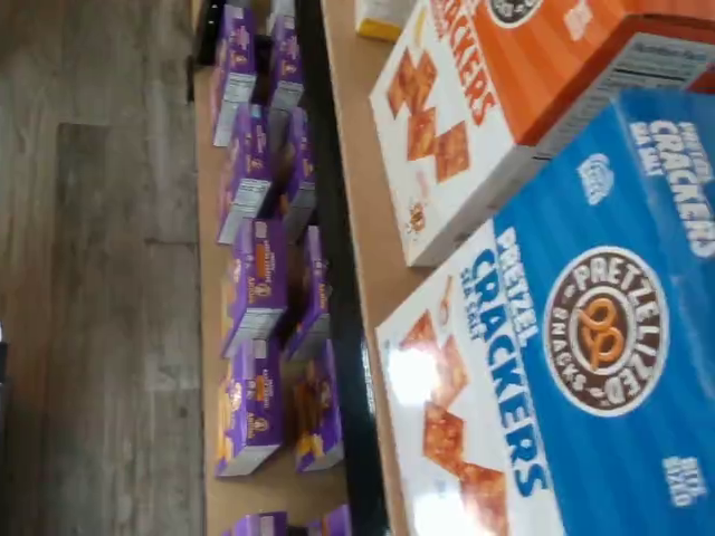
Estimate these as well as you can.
Operator: Which lies at a shorter distance from the camera: the spot at pixel (428, 230) or the spot at pixel (597, 297)? Tell me briefly.
Robot: the spot at pixel (597, 297)
Operator: 90 cm — is the spot at pixel (361, 395) closer than that to the camera? Reply YES or NO.
Robot: YES
Operator: Which has the larger depth value, the spot at pixel (32, 383) or the spot at pixel (403, 247)? Answer in a sentence.
Robot: The spot at pixel (32, 383) sits farther back.
Operator: Measure the straight-line distance from the spot at pixel (403, 247) to the spot at pixel (428, 230). Give it in cm. Roughly is fine. Tell me briefly.
Robot: ~3 cm
Operator: How far from the camera would you say the spot at pixel (569, 517) is, in cm? Roughly is fine. Tell me briefly.
Robot: Estimated at 24 cm.
Operator: How far is the spot at pixel (569, 517) located from the spot at pixel (597, 297), in cm? Roughly is fine. Answer in a sentence.
Robot: That's roughly 8 cm.
Operator: Measure the straight-line distance from the spot at pixel (32, 383) to the spot at pixel (361, 395). Give it in cm. Roughly is fine. Tell me briefly.
Robot: ~78 cm
Operator: Let me know the depth of the spot at pixel (599, 193). Give it in cm. Roughly is fine. Answer in a sentence.
Robot: That's 23 cm.
